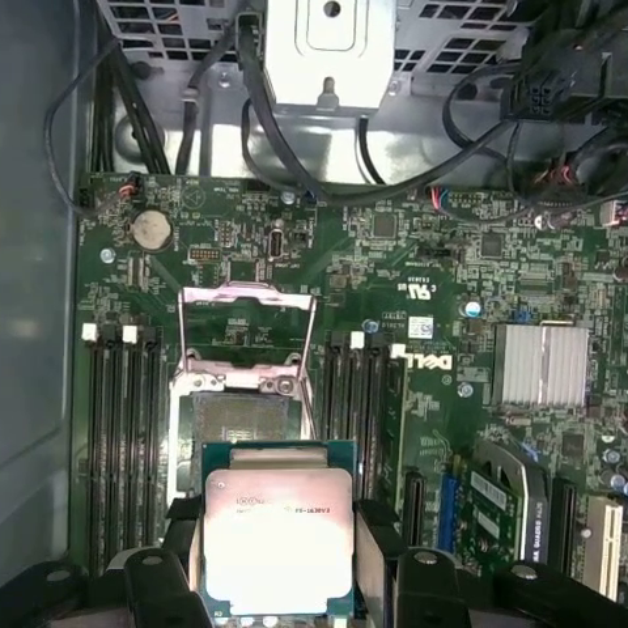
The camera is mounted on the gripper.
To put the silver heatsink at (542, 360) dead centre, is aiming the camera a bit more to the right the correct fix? Yes
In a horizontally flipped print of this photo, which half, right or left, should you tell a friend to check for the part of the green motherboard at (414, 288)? Left
